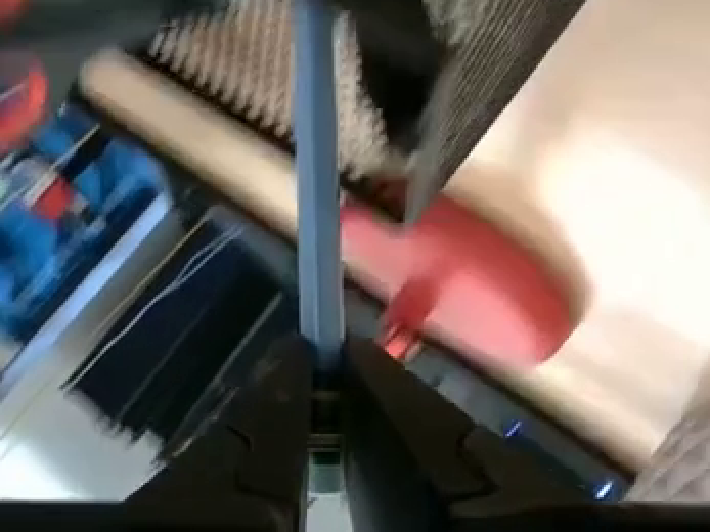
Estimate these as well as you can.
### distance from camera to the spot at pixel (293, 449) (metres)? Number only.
0.068

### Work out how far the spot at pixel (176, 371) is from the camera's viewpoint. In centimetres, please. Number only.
468.0

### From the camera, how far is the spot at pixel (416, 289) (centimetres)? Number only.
40.7

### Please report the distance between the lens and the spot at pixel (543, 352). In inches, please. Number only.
14.5

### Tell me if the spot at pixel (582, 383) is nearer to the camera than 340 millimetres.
no

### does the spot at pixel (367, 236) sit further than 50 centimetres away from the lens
no

